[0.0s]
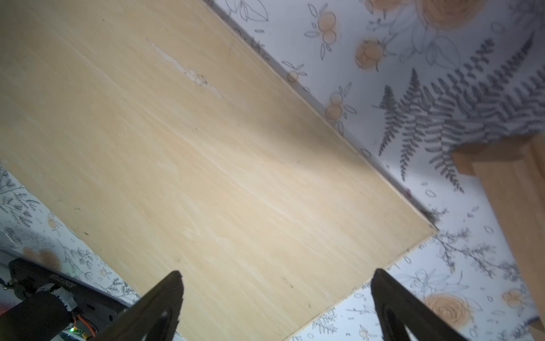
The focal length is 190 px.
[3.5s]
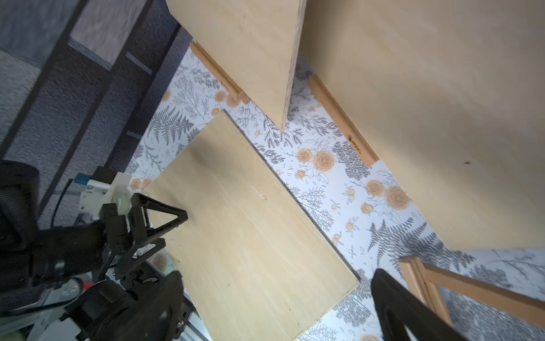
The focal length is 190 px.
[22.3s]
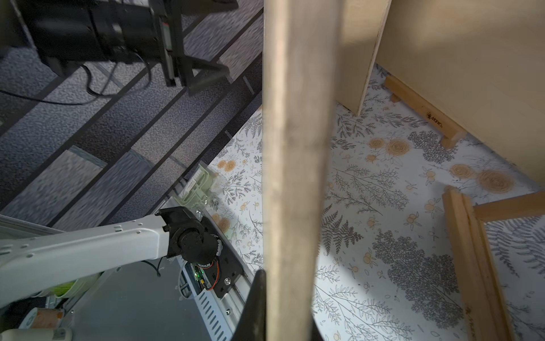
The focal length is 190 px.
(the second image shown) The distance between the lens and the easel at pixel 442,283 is 0.259 metres.
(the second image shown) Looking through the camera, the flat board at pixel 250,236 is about 0.409 metres away.
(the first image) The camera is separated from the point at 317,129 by 0.156 metres.
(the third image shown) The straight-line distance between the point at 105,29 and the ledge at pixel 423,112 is 0.488 metres.
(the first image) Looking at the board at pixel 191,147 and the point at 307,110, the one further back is the board at pixel 191,147.
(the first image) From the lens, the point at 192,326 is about 0.244 metres away.
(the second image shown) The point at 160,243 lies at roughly 0.345 metres from the camera.
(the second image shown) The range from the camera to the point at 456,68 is 0.195 metres.
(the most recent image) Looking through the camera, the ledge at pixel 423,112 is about 0.357 metres away.
